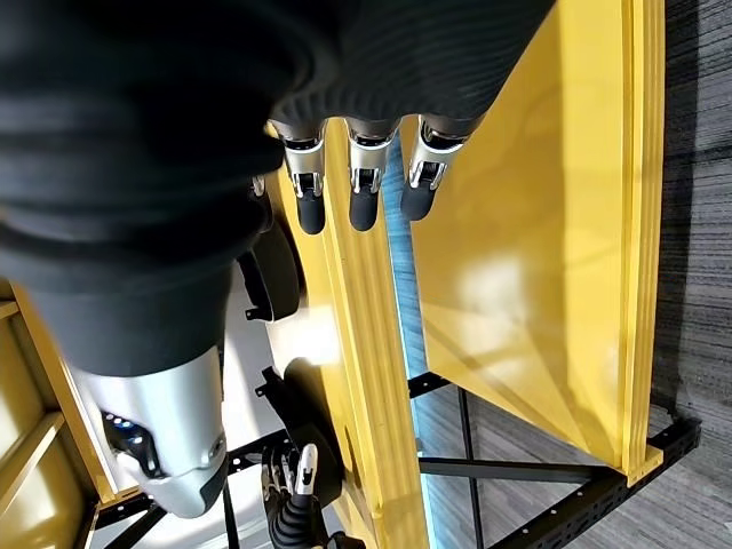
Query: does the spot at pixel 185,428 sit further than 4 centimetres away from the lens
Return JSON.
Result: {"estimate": true}
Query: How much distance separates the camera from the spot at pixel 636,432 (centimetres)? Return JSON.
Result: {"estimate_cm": 46.3}
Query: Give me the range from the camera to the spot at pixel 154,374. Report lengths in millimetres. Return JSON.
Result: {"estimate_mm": 65}
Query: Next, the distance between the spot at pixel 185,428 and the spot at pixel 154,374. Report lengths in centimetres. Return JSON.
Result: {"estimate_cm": 1.6}
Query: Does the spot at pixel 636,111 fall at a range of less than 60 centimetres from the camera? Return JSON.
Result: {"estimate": true}
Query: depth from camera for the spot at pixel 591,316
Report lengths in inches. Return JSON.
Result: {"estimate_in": 18.2}
